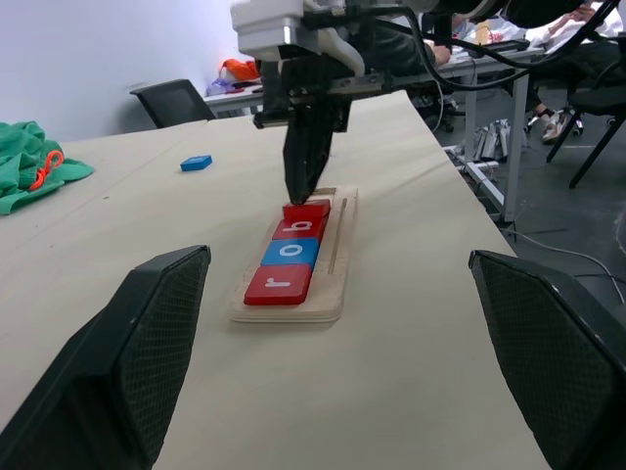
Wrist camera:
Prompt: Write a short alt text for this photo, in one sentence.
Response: A robot gripper places a lettered block into a wooden tray on a table.

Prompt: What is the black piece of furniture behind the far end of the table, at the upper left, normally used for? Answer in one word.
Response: Sitting

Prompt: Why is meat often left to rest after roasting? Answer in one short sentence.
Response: Resting helps the meat keep its juices when it is cut.

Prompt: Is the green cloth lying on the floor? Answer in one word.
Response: No

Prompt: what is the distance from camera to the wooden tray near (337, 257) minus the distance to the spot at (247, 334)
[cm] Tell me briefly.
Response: The wooden tray near (337, 257) sits 3.9 cm further back.

